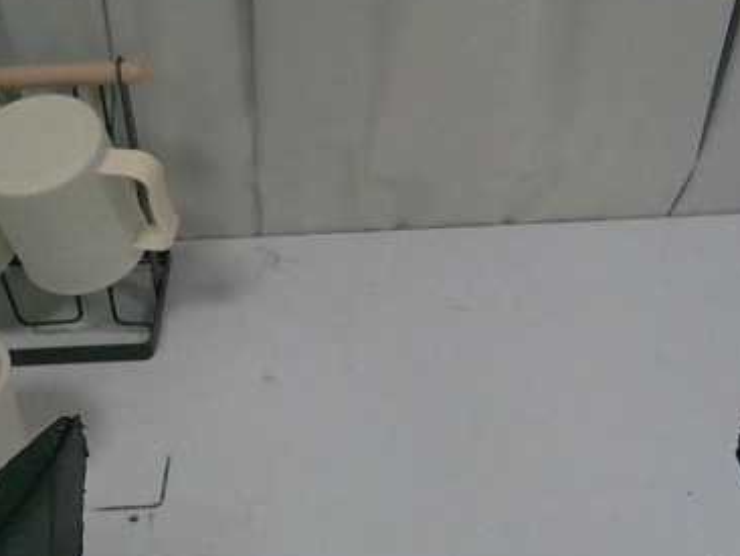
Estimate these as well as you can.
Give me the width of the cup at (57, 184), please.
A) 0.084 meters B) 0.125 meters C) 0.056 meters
A
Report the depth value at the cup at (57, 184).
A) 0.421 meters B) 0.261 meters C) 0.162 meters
A
